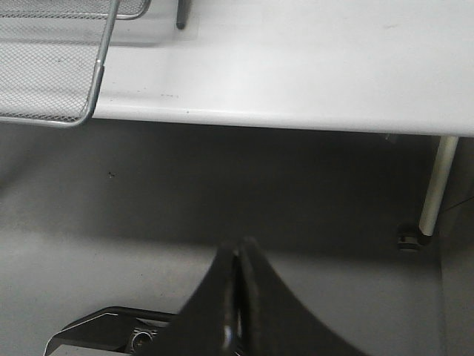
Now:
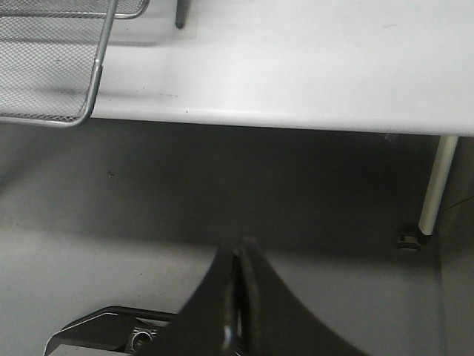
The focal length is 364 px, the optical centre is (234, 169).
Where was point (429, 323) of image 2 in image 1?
[430, 324]
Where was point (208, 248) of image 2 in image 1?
[208, 248]
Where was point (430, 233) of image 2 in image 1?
[431, 233]
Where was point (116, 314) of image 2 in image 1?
[116, 315]
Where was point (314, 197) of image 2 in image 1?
[314, 198]
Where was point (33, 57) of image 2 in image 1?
[35, 57]
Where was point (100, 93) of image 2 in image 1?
[101, 94]
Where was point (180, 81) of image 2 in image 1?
[181, 81]
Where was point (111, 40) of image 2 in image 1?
[112, 41]
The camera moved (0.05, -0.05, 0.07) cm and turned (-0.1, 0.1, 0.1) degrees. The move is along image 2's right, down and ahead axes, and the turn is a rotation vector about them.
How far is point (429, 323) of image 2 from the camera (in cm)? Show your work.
In image 1: (430, 324)
Lens distortion: small
With the camera's turn undone = (430, 324) rotated by (0.1, -0.1, -0.1) degrees = (429, 323)
Shift in x = 429 − 429 = 0 px, too small to triangulate
Depth ≈ 97.3 cm
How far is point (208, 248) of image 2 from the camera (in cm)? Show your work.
In image 1: (208, 248)
Lens distortion: small
With the camera's turn undone = (208, 248) rotated by (0.1, -0.1, -0.1) degrees = (208, 247)
Shift in y = 247 − 248 = -1 px, too small to triangulate
Depth ≈ 111.7 cm
